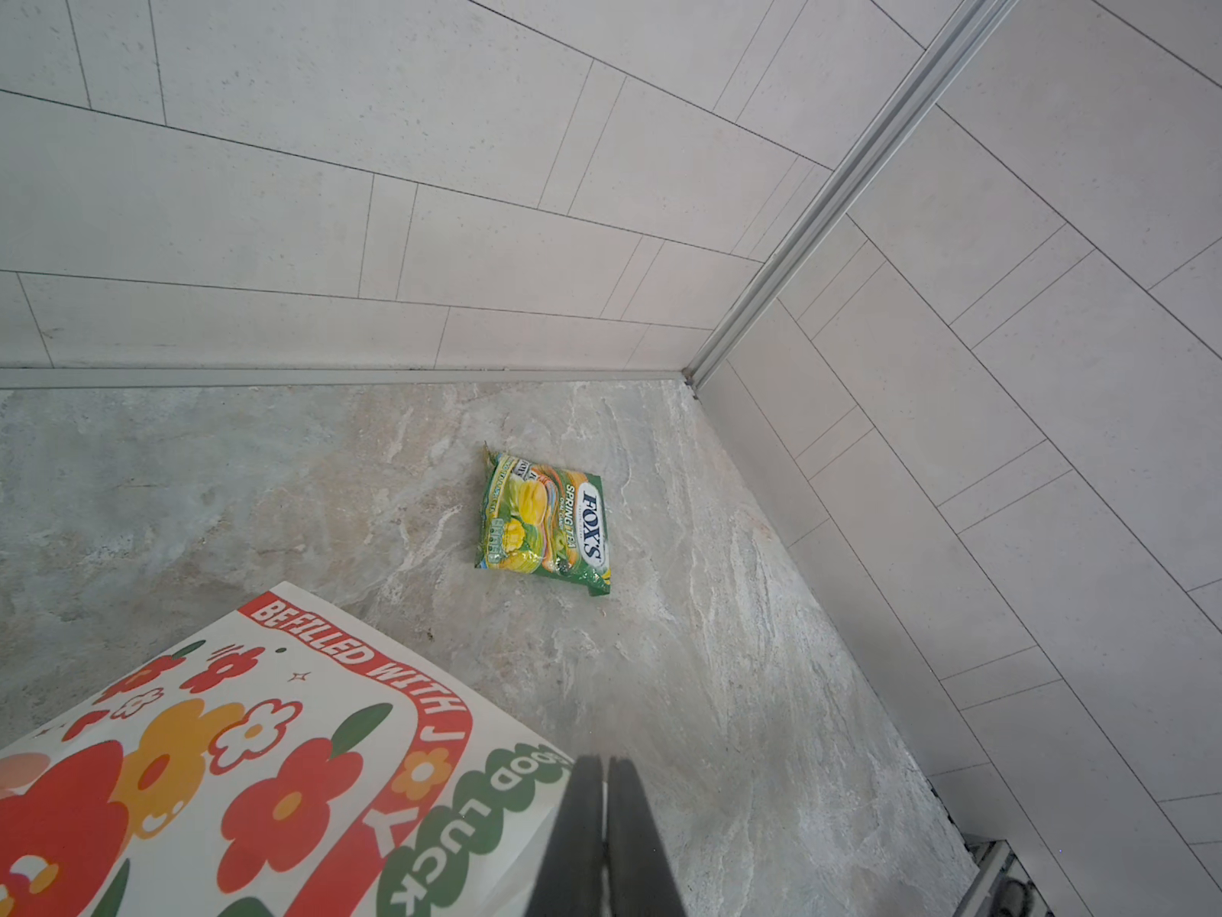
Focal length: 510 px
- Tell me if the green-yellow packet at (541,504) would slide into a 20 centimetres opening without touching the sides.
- Yes.
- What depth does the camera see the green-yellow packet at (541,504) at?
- Roughly 53.2 centimetres.
